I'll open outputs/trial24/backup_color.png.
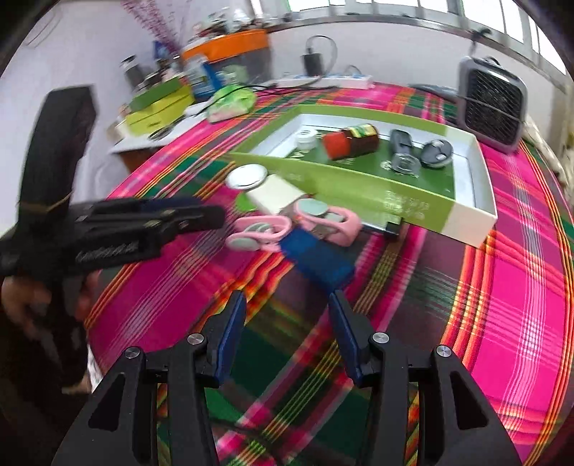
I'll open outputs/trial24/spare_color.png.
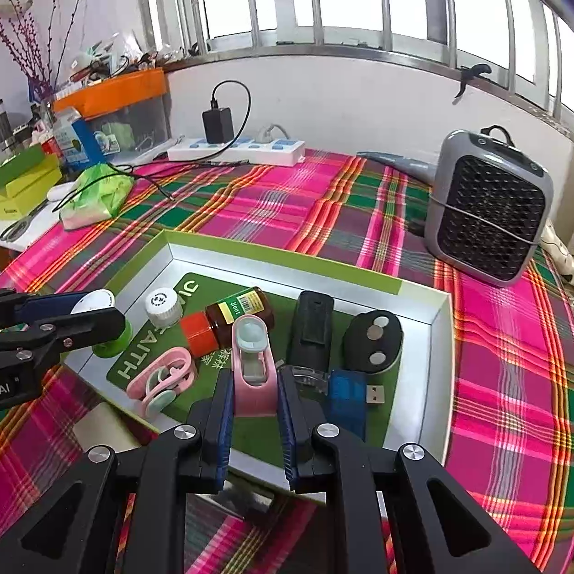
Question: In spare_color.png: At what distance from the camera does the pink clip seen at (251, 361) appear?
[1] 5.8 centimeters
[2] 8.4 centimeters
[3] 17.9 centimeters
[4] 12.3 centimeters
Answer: [4] 12.3 centimeters

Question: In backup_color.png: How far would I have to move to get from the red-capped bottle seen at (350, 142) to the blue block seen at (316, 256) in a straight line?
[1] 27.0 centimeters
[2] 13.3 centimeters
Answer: [2] 13.3 centimeters

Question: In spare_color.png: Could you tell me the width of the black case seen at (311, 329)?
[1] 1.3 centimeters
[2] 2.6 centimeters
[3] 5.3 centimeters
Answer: [2] 2.6 centimeters

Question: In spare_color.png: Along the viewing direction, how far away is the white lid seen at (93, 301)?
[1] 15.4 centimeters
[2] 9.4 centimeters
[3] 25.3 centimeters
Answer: [1] 15.4 centimeters

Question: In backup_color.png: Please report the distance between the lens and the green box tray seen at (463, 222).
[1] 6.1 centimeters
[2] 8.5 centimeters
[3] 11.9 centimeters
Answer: [3] 11.9 centimeters

